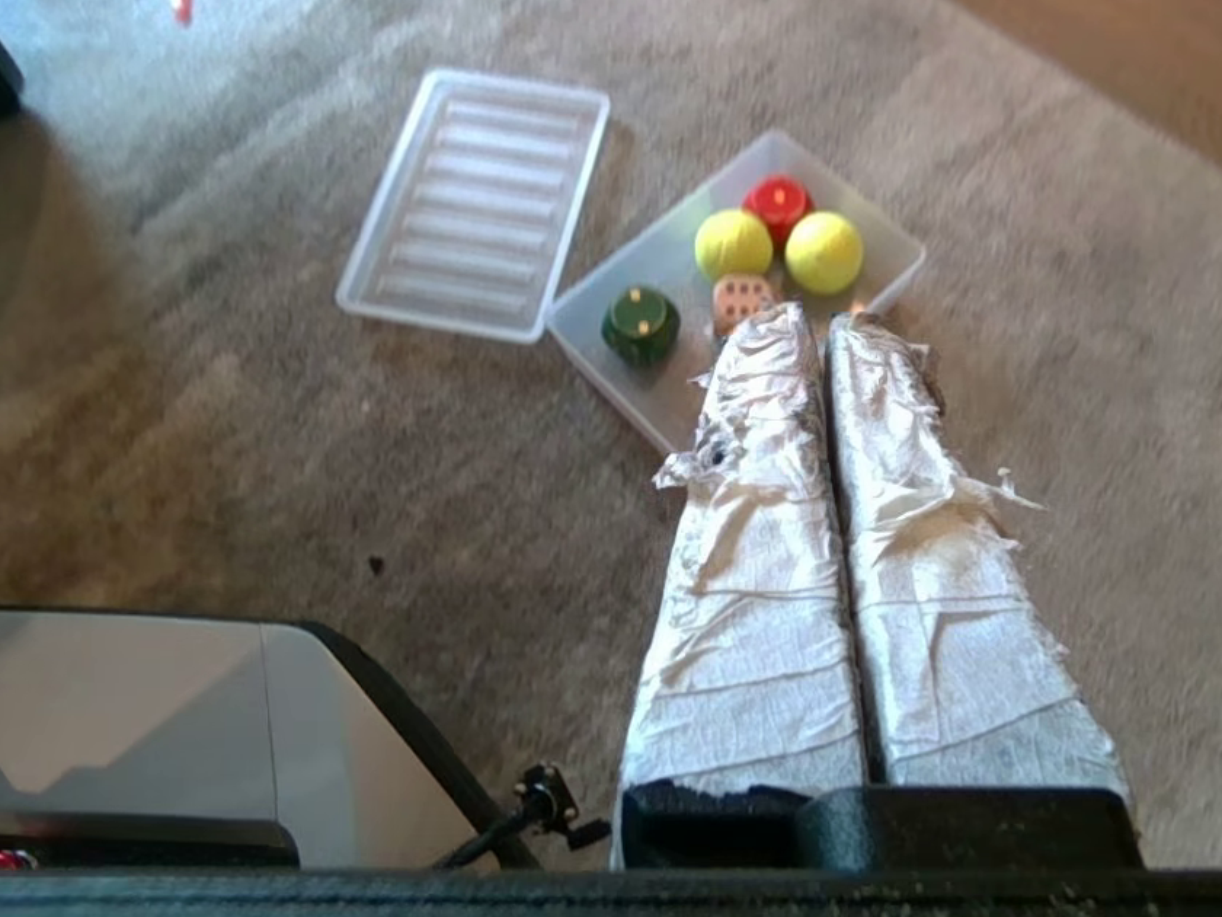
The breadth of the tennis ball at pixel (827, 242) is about 6.4 cm.
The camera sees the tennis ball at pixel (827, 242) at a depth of 76.9 cm.
